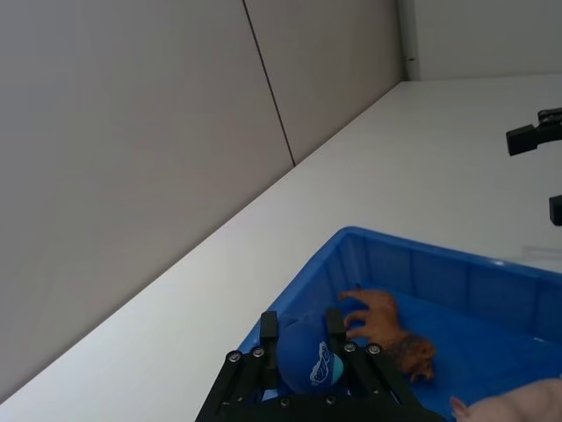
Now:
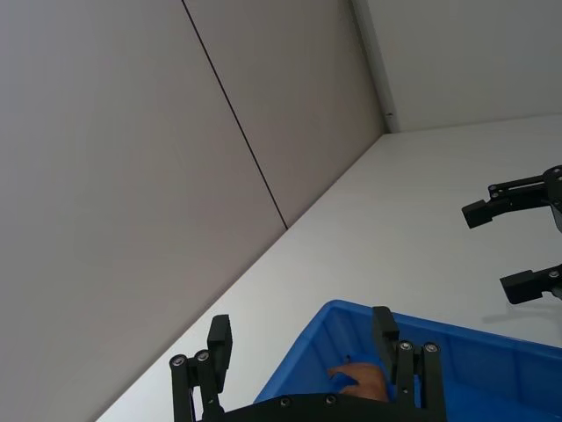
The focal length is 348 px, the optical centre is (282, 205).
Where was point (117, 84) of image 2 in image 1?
out of view
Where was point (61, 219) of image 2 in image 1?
[65, 120]
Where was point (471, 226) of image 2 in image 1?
[512, 153]
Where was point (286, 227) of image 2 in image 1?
[294, 163]
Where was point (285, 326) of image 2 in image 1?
[291, 255]
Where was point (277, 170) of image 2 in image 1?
[292, 103]
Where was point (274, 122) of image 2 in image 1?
[293, 49]
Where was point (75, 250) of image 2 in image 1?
[79, 155]
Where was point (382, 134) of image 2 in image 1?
[400, 80]
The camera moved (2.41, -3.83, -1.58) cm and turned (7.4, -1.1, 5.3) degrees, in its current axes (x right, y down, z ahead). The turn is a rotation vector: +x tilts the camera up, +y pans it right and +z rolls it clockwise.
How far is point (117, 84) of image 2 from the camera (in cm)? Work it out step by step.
Match in image 1: out of view, so can't triangulate
Depth by eye ≈ 44.9 cm
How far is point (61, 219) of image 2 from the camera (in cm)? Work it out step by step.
Match in image 1: (65, 120)
Lens distortion: small
With the camera's turn undone = (65, 120) rotated by (-7.4, 1.1, -5.3) degrees = (74, 186)
Shift in y = 186 - 219 = -33 px
Pixels from centre = 186 - 205 = -19 px
Depth = (focal length * move down - pixels from centre * move ahead) / shift = (348 * (-3.83) - (-19) * (-1.58)) / (-33) = (-1332.84 - 30.02) / (-33) = -1362.86 / (-33) = 41.3 cm
